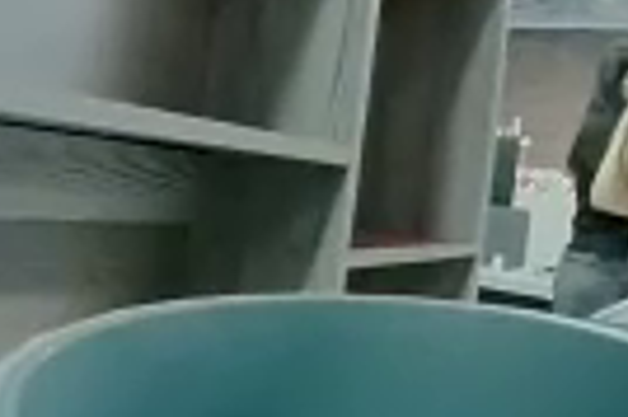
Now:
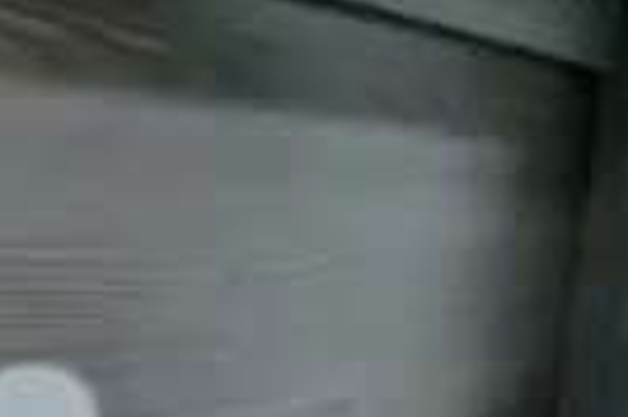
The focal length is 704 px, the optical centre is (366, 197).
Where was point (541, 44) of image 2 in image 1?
[127, 215]
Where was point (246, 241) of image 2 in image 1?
out of view
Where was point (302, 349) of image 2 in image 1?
out of view
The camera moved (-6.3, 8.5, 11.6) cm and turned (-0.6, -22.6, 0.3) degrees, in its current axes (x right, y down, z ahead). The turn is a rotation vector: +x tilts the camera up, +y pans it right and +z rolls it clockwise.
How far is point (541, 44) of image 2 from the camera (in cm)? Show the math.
Match in image 1: (127, 215)
Lens distortion: too large to triangulate
Estimated depth ≈ 34.9 cm
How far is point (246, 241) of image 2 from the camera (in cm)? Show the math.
Match in image 1: out of view, so can't triangulate
Estimated depth ≈ 27.1 cm
